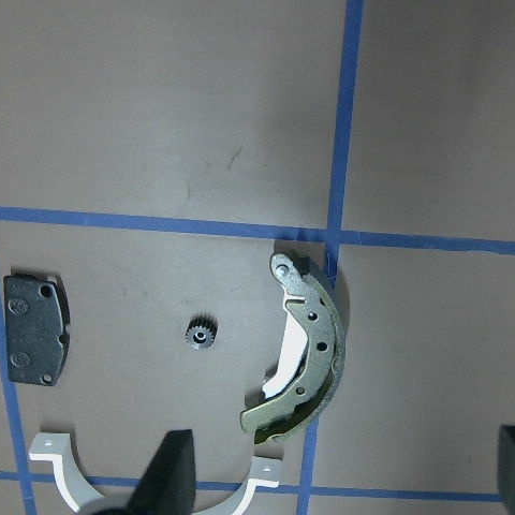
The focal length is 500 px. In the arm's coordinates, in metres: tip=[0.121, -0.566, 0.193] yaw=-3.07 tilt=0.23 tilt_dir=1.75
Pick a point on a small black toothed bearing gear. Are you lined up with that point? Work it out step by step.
Small black toothed bearing gear: at (202, 327)
Where the gripper would land: (315, 242)
Error right in the picture ≈ -0.085 m
Error up in the picture ≈ -0.060 m
Picture right, in the arm's axes = (cos(yaw), sin(yaw)) = (cos(-3.07), sin(-3.07)) = (-0.997, -0.072)
Picture up, in the arm's axes = (-sin(yaw), cos(yaw)) = (0.072, -0.997)
Move = error right × picture right + error up × picture up = -0.085 × (-0.997, -0.072) + (-0.060) × (0.072, -0.997) = (0.080, 0.066) m
New position = tip + move = (0.121, -0.566) + (0.080, 0.066) = (0.201, -0.500) m
Length of the move = √(0.080² + 0.066²) = 0.104 m
Lined up (within 0.02 m)? 0.104 ≥ 0.02, so no
